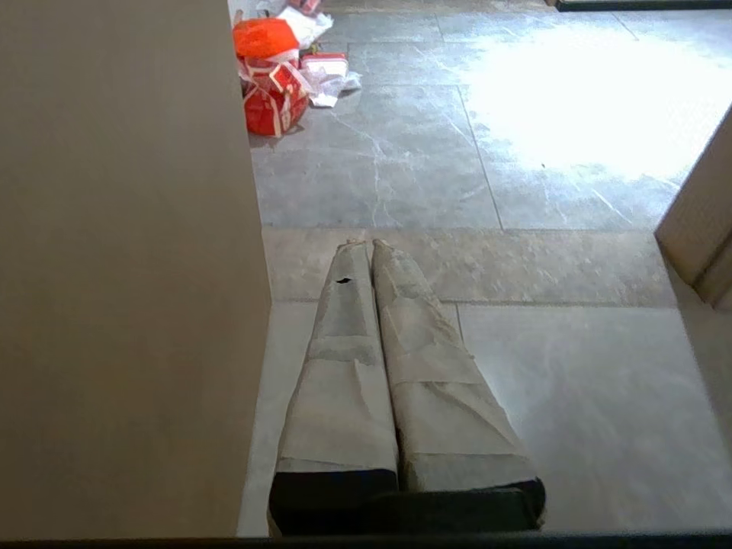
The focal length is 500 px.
The estimated depth of the surface at [610, 369] from the camera is 1.005 metres.
The distance between the lens and the brown door panel at [43, 267] is 0.258 metres.
The distance from the camera to the surface at [406, 40] exceeds that to the surface at [452, 120] by 0.482 metres.
From where the picture was taken, the surface at [144, 443] is about 0.397 metres away.
